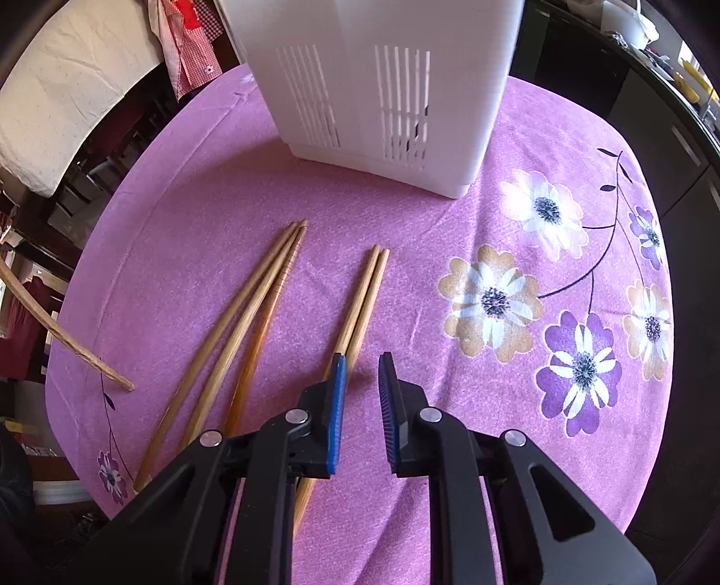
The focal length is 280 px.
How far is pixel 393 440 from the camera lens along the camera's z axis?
0.236 ft

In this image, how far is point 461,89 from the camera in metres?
0.09

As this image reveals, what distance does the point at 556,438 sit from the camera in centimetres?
10.7

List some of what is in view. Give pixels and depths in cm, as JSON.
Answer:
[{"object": "tabletop", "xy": [450, 225], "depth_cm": 15.4}]

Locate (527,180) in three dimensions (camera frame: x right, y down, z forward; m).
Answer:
(0.123, -0.084, 0.161)

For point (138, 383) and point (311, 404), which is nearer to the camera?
point (311, 404)

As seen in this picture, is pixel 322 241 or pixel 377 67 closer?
pixel 377 67

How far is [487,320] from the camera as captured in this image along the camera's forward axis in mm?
134

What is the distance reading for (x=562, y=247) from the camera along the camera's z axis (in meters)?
0.14

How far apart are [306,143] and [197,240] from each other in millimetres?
103

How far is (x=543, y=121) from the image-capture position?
0.18m

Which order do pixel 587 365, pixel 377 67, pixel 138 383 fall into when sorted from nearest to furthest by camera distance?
pixel 377 67, pixel 587 365, pixel 138 383

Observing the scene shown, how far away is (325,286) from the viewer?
15.1 centimetres

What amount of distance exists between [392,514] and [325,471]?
0.07 meters

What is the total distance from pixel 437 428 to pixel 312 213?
0.467 feet

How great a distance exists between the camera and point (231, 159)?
0.659 feet

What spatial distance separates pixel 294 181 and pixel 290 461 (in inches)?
6.76

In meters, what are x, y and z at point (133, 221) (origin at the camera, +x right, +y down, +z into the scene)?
(-0.221, -0.074, 0.199)
